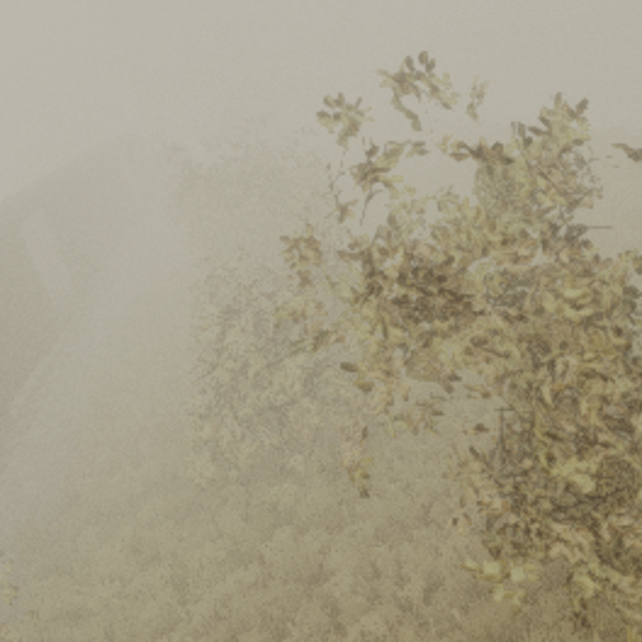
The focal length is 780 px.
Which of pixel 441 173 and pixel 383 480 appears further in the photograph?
pixel 441 173

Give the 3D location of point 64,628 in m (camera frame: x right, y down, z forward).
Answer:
(-3.98, 4.57, 13.73)

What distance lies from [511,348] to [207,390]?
9105 mm

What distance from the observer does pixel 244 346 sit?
13911 millimetres

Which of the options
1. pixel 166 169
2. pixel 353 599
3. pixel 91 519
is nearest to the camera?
pixel 353 599

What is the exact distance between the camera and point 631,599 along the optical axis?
23.8 ft

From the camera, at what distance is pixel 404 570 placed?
11913 mm

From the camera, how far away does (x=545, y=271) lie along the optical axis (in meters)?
7.48

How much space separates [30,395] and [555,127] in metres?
19.6

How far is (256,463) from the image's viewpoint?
51.5ft

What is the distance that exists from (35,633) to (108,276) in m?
23.1

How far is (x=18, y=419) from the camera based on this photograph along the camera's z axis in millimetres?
22002

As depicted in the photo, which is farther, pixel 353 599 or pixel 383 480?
pixel 383 480

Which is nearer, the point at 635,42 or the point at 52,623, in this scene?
the point at 52,623

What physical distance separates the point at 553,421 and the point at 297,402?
7493 mm

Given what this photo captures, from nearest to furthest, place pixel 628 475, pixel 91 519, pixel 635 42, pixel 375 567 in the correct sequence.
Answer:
pixel 628 475, pixel 375 567, pixel 91 519, pixel 635 42

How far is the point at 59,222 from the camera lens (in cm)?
2766

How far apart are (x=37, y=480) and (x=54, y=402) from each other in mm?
4322
